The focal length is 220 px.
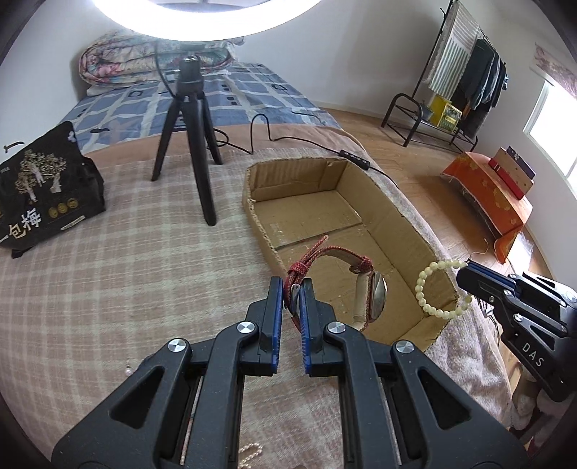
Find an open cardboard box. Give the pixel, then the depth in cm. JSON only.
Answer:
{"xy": [307, 207], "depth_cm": 31.5}

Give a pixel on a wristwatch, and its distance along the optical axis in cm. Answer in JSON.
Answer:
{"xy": [371, 296], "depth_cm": 12.3}

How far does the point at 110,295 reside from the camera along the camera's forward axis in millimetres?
177

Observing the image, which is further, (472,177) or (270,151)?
(472,177)

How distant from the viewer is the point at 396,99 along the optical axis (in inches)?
57.55

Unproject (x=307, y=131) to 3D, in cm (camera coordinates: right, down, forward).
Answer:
(4.3, -22.8, 49.4)

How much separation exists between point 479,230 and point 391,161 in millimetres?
772

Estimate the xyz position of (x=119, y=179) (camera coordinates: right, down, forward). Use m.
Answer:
(-0.278, -0.079, 0.281)

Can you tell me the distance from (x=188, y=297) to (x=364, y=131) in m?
1.670

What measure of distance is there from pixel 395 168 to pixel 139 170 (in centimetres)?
131.4

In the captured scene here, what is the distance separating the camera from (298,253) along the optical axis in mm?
263

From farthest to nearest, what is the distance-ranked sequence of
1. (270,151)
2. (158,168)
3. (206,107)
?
(270,151)
(158,168)
(206,107)

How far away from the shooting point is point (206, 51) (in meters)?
0.686

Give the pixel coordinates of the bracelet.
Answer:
[433,289]

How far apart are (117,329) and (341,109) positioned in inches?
80.16

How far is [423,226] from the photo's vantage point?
1.173 ft

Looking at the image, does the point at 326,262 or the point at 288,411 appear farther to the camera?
the point at 326,262

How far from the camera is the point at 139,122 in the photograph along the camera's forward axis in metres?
0.430

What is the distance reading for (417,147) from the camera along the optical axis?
5.315 ft

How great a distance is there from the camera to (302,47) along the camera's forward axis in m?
1.184
